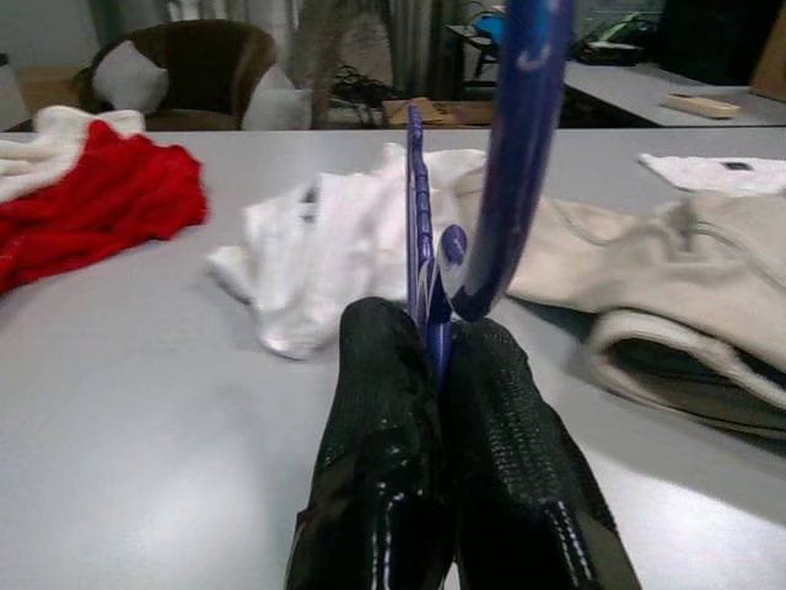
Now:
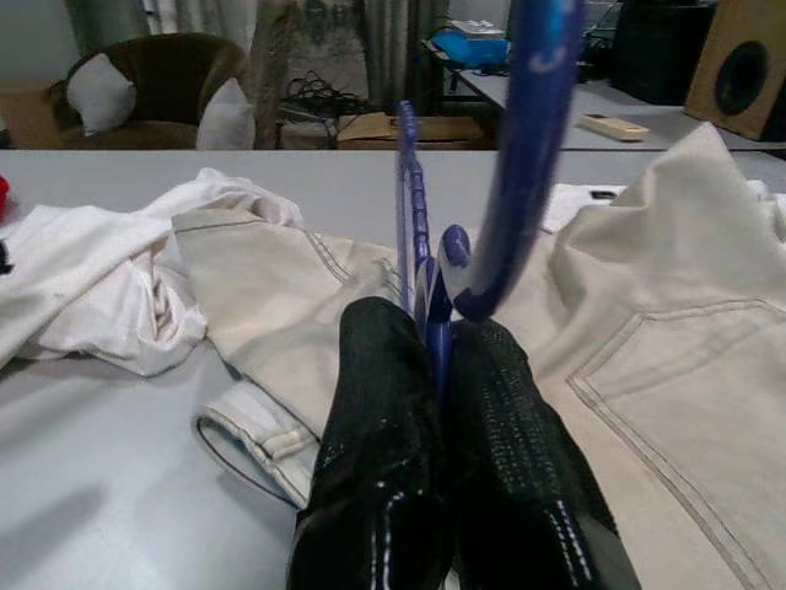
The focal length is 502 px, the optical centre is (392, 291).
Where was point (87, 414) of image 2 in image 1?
hidden
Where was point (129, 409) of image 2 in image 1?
hidden
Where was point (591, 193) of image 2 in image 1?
[725, 164]
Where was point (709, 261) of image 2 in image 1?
out of view
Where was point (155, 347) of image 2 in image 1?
hidden
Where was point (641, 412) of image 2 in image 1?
out of view
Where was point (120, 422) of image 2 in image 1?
hidden
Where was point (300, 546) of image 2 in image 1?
on the gripper
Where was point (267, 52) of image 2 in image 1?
[323, 37]
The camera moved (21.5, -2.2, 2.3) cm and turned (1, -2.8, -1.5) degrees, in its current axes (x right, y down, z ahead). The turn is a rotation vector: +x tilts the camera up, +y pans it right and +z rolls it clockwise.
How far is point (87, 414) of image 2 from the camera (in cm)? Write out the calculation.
Same point in image 1: hidden, so can't triangulate
Estimated depth ≈ 27.6 cm
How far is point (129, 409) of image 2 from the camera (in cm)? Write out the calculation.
Same point in image 1: hidden, so can't triangulate
Estimated depth ≈ 28.0 cm
